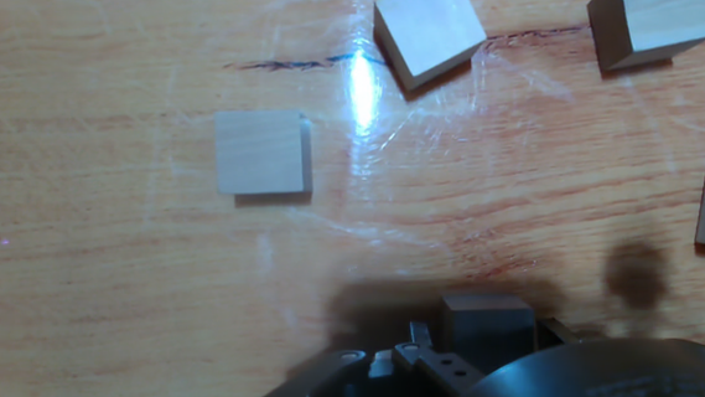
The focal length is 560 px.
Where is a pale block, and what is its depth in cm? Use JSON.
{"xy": [262, 137], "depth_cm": 19.5}
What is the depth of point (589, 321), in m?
0.231
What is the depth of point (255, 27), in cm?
22.4
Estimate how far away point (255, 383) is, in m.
0.227
